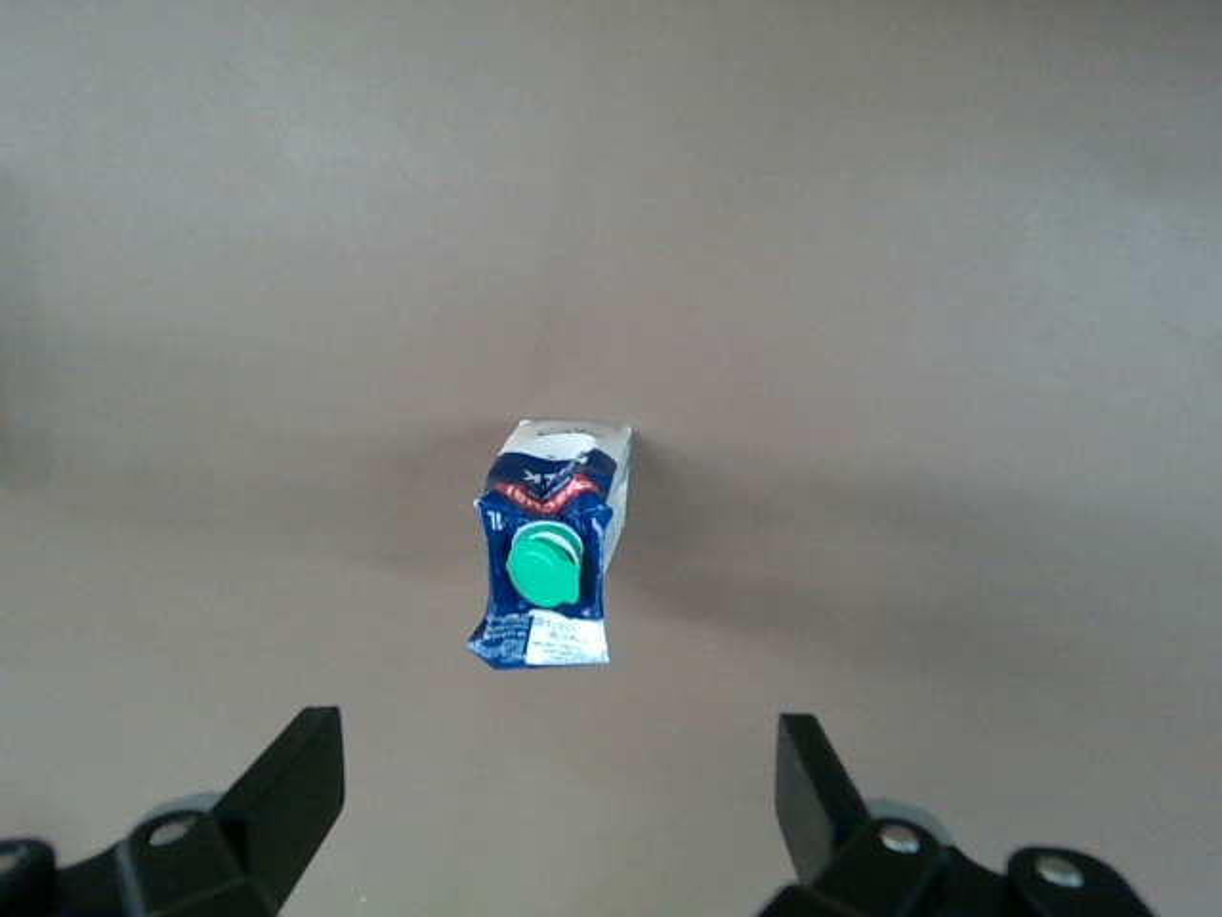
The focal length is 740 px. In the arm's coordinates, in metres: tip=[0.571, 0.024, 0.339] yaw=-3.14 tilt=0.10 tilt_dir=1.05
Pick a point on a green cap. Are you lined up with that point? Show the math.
Green cap: at (545, 554)
Going straight down, the gripper lands at: (604, 527)
Gap right in the image ≈ -0.024 m
Gap up in the image ≈ -0.006 m
Image right, in the arm's axes = (cos(yaw), sin(yaw)) = (cos(-3.14), sin(-3.14)) = (-1.000, -0.002)
Image up, in the arm's axes = (-sin(yaw), cos(yaw)) = (0.002, -1.000)
Move = gap right × image right + gap up × image up = -0.024 × (-1.000, -0.002) + (-0.006) × (0.002, -1.000) = (0.024, 0.006) m
Target = tip + move = (0.571, 0.024) + (0.024, 0.006) = (0.595, 0.030) m
Distance to move = √(0.024² + 0.006²) = 0.025 m
Lined up (within 0.02 m)? 0.025 ≥ 0.02, so no
